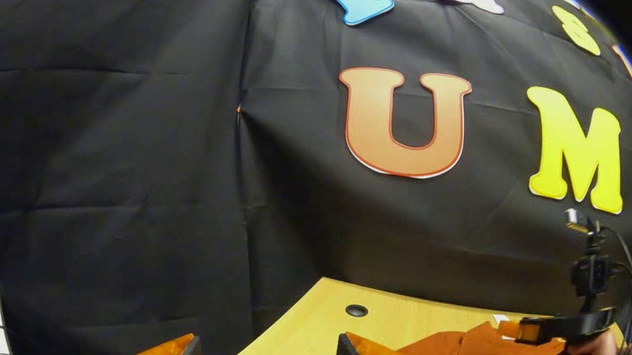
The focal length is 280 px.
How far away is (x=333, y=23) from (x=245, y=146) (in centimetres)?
49.5

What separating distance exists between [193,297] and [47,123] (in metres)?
0.648

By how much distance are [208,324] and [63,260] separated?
0.444m

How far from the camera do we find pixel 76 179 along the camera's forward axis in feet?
1.540

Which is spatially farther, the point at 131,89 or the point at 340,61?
the point at 340,61

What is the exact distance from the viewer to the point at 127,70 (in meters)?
0.553

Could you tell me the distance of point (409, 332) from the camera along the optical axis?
1.475ft

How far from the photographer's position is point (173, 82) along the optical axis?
627 mm

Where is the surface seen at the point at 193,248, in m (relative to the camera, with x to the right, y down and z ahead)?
(-0.307, 0.197, 0.629)

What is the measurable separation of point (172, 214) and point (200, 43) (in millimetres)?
553

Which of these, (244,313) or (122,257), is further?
(244,313)

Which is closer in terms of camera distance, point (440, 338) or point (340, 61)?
point (440, 338)

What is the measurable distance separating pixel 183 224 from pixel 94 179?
0.261 meters

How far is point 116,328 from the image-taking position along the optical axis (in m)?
0.473

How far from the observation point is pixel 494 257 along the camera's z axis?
1.729ft

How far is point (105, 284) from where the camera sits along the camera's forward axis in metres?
0.483

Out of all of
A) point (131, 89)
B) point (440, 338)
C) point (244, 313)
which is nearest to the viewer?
point (440, 338)

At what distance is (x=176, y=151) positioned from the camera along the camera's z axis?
2.049 ft

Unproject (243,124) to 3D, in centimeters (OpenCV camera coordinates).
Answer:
(-19.2, -16.9, 73.4)

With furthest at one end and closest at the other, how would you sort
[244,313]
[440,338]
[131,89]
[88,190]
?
1. [244,313]
2. [131,89]
3. [88,190]
4. [440,338]

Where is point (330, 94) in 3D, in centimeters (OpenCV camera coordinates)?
(4.2, -24.2, 68.6)

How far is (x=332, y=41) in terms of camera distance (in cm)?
70.1

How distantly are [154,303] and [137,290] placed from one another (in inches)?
2.38
